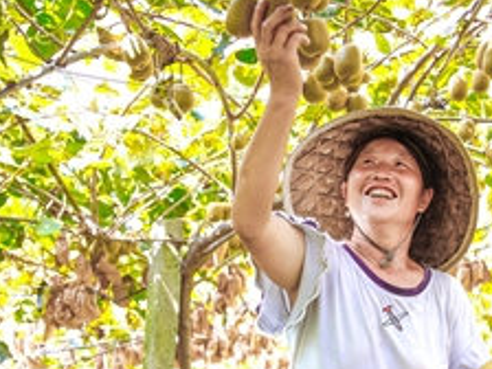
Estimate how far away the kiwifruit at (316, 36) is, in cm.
165.2
